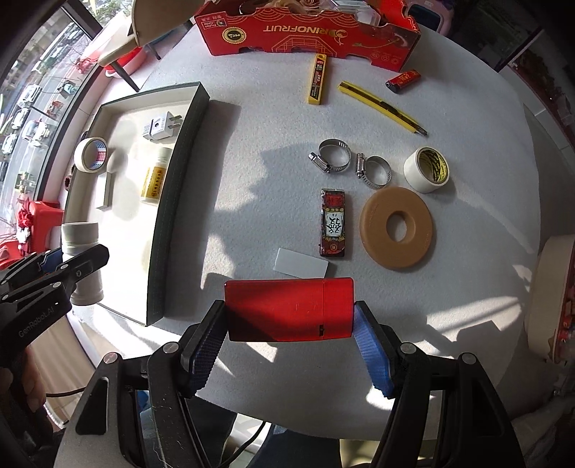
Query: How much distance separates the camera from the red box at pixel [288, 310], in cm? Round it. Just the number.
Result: 11
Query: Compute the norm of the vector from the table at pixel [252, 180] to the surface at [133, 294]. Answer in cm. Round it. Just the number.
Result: 20
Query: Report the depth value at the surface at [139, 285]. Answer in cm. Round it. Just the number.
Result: 22
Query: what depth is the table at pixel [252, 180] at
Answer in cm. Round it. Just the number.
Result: 22
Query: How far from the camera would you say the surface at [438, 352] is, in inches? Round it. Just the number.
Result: 8
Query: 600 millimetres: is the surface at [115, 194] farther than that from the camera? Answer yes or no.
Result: No
